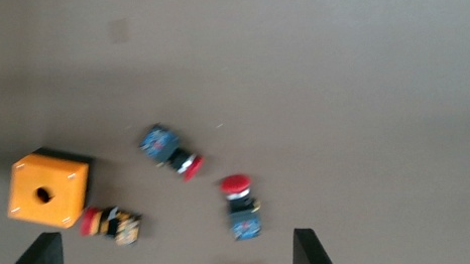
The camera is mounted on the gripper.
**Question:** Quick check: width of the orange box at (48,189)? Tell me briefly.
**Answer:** The span of the orange box at (48,189) from edge to edge is 9.1 cm.

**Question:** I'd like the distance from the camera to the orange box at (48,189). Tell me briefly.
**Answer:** The estimated depth of the orange box at (48,189) from the camera is 47.8 cm.

